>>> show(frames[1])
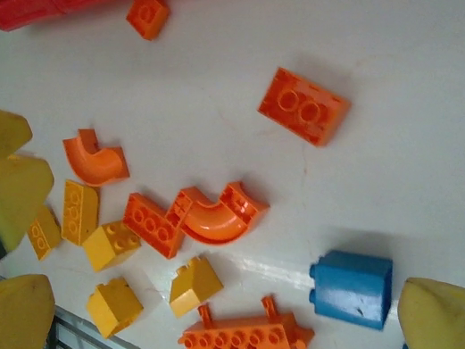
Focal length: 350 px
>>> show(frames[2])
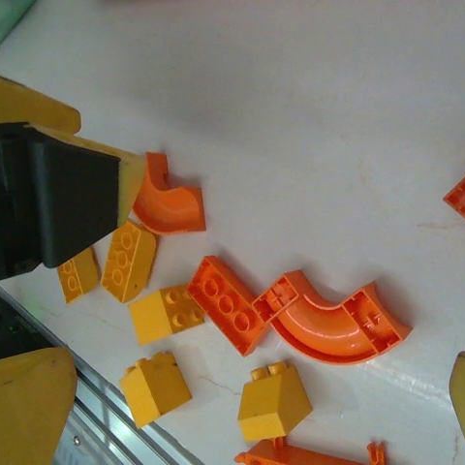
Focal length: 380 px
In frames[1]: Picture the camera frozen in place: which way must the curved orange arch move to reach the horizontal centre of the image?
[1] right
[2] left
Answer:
[1]
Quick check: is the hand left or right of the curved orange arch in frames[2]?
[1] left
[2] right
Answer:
[1]
